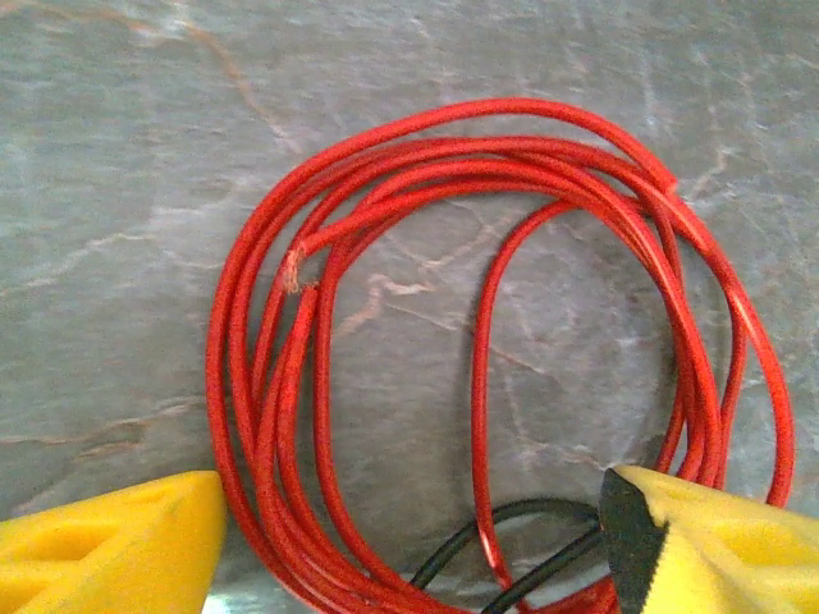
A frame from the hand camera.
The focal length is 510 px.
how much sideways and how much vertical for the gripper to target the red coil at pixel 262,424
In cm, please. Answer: 2.7 cm left and 1.2 cm up, roughly.
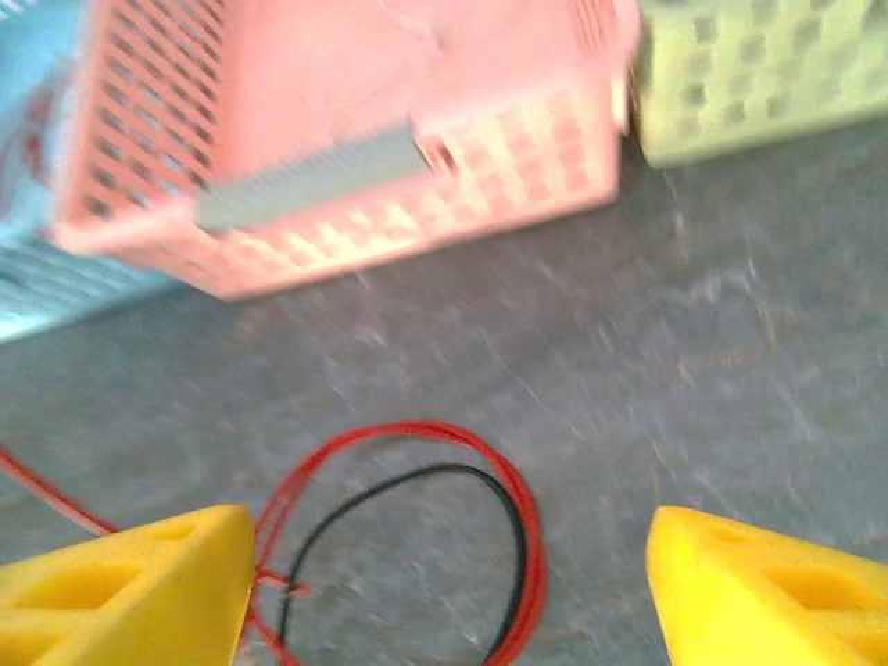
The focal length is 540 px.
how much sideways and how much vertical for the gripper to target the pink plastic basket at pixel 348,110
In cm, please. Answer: 5.2 cm left and 5.2 cm up, roughly.
